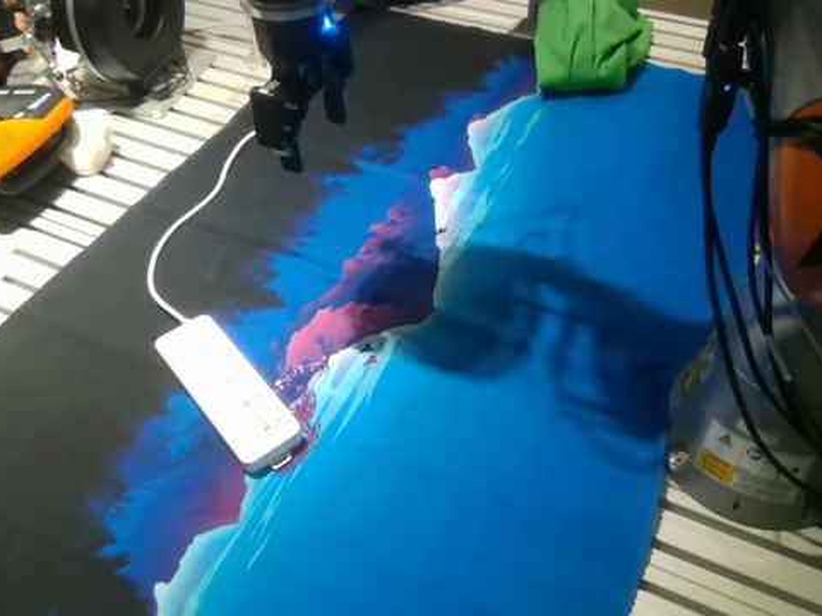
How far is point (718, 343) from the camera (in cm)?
70.8
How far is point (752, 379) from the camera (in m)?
0.673
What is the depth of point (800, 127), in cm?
48.6
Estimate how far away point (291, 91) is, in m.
0.745
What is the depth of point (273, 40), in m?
0.710
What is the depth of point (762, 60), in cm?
51.4
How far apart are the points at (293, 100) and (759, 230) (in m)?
0.441
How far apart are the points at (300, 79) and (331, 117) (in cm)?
11.0
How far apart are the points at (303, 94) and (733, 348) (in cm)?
45.8
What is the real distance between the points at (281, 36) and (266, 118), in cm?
7.6
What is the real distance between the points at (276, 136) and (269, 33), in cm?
9.2
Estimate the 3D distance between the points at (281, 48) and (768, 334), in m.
0.495
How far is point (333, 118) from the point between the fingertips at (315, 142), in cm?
4.2
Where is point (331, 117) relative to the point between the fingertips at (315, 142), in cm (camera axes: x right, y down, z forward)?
1.4, -3.3, 2.3
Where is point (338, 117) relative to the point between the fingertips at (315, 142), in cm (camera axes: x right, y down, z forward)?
2.2, -3.2, 1.8
